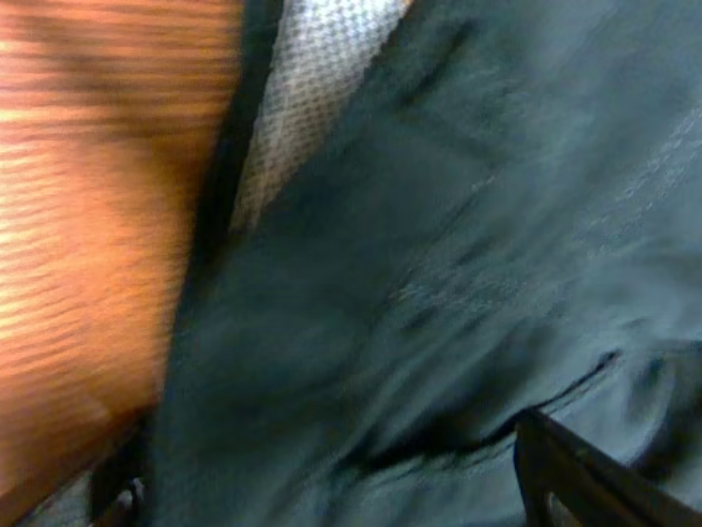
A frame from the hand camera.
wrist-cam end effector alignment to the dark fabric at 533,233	2.5 in right, then 0.5 in up.
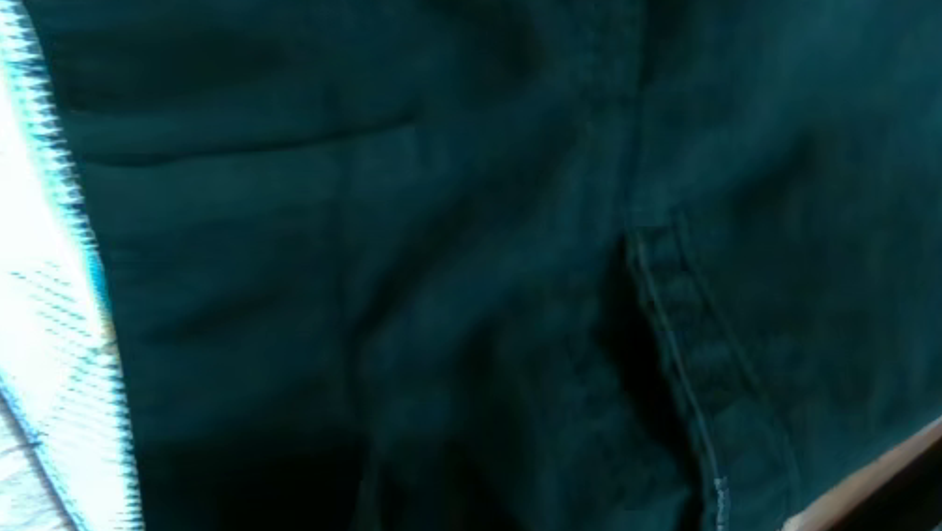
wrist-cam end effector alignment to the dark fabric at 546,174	1.2 in right, then 1.1 in up.
